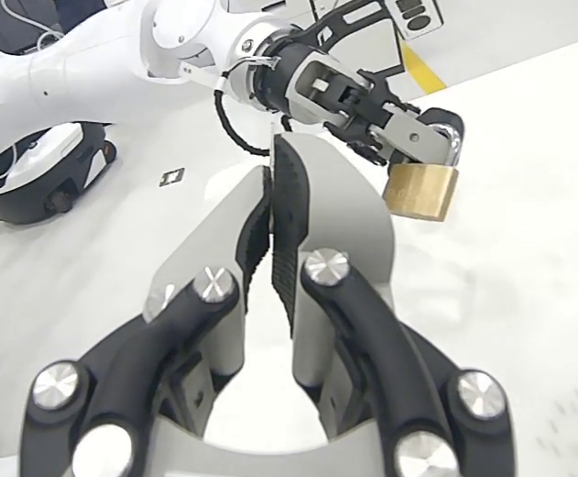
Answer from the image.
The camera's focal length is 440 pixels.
Prompt: Order point x=492, y=434 and point x=291, y=448 by distance to the camera: which is closest?
Response: point x=492, y=434

Prompt: Can you tell how far point x=15, y=220 is from the camera, in cm? No need to be exact.
Response: ~249 centimetres

Prompt: In this picture, how far from the camera is point x=346, y=104, in cm? No need to be exact.
Response: ~29 centimetres

Prompt: Work out which of point x=478, y=131 and point x=69, y=319 is closer to the camera.
Response: point x=478, y=131

Prompt: What depth would a depth sensor at the camera report for point x=445, y=269, in cm? No need to be exact.
Response: ~39 centimetres

Prompt: Find the real distance, not the image one, between point x=445, y=269 and point x=15, y=220. Use cm. No need to be exact.
Response: ~274 centimetres

